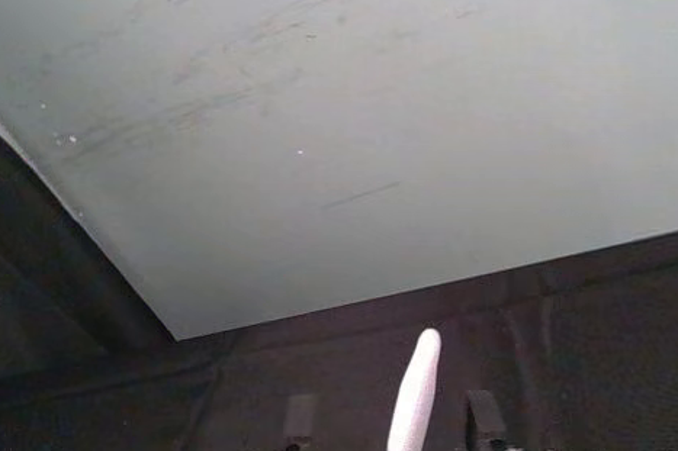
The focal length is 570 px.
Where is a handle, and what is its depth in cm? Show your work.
Pixel: (411, 414)
Edge pixels: (389, 427), (426, 435)
Span in pixels = sqrt((426 - 389)^2 + (435 - 427)^2) = 38 px
True span ≈ 1.1 cm
Depth = focal length * true span / span in pixels = 570 * 1.1 / 38 = 16.5 cm
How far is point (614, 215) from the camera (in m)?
0.738
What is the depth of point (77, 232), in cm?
89.6
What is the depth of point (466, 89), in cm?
68.5
